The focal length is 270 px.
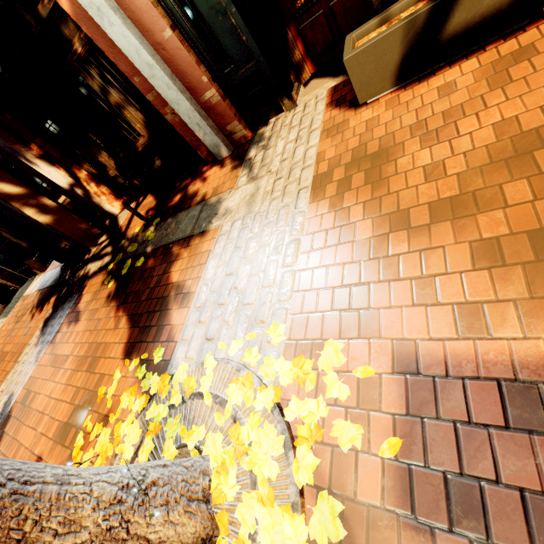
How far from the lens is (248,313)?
2344 millimetres

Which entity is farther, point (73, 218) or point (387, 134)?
point (73, 218)

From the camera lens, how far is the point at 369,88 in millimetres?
2811

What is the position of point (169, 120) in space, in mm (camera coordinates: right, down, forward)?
(-1677, -2484, 4453)

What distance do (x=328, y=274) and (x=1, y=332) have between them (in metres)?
9.95

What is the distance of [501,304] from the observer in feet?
4.50

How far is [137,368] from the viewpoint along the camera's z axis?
2.92 meters

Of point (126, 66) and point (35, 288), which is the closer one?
point (126, 66)

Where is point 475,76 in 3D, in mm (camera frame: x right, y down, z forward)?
(1722, -1657, 2301)

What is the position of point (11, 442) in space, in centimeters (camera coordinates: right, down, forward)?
(-359, 235, 374)

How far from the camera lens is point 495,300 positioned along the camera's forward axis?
4.61 ft

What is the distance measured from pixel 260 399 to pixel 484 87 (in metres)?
2.95

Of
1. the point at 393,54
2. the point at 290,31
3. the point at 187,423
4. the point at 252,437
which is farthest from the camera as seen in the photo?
the point at 290,31

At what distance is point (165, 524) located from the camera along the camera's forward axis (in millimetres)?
1404

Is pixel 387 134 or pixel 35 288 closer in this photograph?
pixel 387 134

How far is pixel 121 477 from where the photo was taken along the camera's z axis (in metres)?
1.41

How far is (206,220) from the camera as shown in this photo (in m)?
3.75

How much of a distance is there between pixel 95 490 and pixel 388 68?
3820 mm

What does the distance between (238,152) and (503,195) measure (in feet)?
12.2

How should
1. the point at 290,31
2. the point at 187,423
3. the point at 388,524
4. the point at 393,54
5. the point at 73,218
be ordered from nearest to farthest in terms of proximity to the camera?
1. the point at 388,524
2. the point at 187,423
3. the point at 393,54
4. the point at 290,31
5. the point at 73,218

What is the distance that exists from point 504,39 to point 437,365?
2.90 meters

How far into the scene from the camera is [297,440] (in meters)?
1.56

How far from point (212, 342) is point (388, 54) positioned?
10.2ft
